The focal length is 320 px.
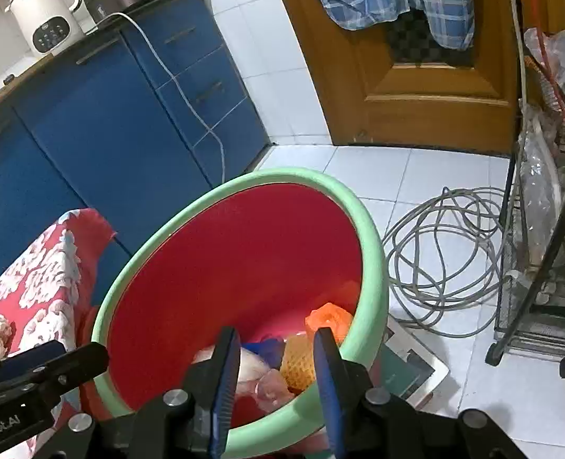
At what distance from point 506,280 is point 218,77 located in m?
1.099

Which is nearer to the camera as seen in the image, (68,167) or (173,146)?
(68,167)

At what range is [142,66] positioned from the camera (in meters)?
0.814

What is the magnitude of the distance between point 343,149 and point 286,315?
943 mm

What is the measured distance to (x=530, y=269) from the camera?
34.4 cm

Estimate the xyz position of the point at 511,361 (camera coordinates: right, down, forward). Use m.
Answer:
(0.499, 0.274, 0.525)

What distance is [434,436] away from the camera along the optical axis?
0.204ft

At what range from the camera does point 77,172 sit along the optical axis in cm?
70.8

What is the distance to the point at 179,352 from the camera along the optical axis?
13.09 inches

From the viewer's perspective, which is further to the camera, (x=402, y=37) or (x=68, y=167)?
(x=402, y=37)

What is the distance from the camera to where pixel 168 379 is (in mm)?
291

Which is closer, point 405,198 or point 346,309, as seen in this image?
point 346,309

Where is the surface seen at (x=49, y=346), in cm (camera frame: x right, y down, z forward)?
(-16.7, 8.0, 17.5)

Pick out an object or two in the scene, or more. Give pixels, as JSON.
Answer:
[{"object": "black wire rack", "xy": [560, 247]}, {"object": "coiled grey cable", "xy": [439, 253]}]

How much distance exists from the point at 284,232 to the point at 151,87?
79.3 cm

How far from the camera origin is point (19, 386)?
90 mm

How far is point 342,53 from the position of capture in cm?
92.4

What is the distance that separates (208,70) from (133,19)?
1.155 ft
